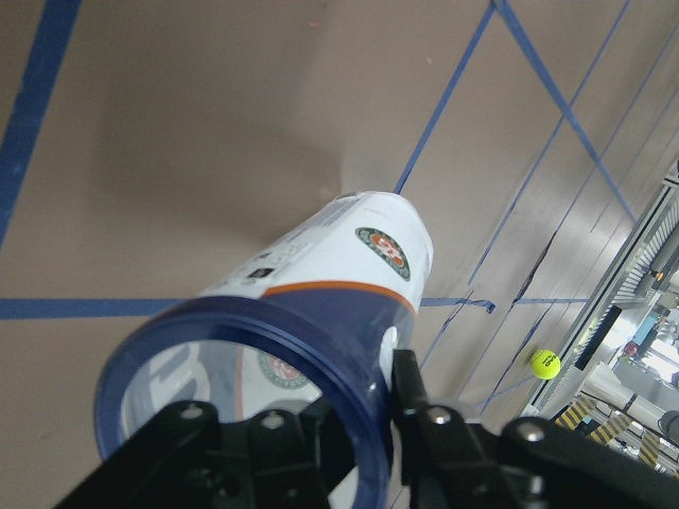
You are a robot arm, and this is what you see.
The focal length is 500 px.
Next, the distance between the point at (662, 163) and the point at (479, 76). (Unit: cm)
97.8 centimetres
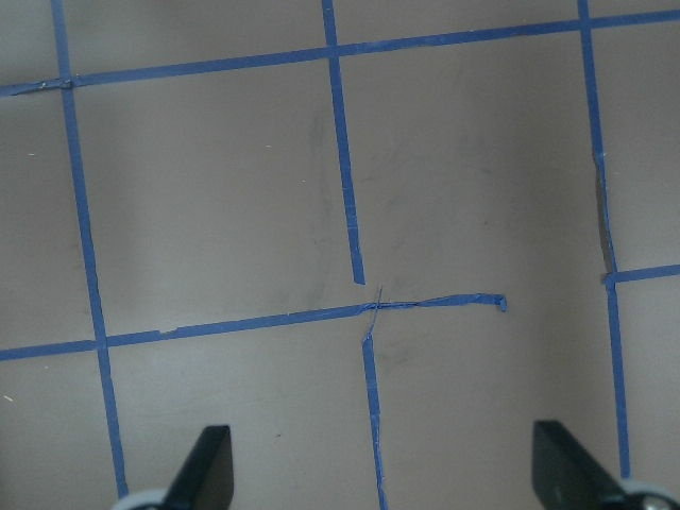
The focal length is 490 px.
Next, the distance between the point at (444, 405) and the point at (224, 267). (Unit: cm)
24.8 centimetres
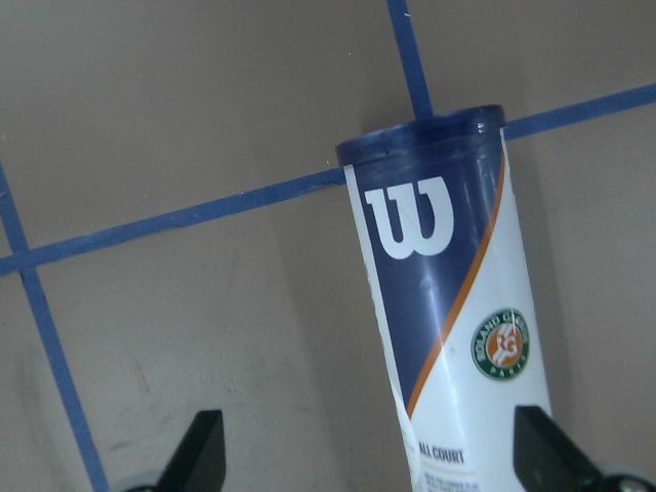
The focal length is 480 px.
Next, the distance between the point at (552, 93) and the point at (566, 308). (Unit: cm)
11.9 centimetres
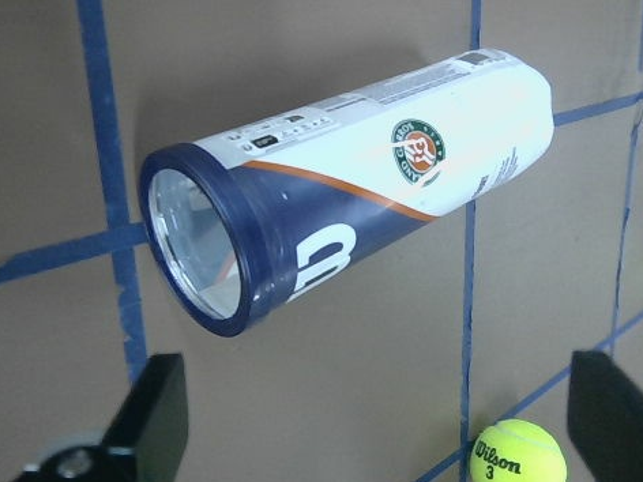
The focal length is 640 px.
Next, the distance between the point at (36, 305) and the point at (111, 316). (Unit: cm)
3.2 centimetres
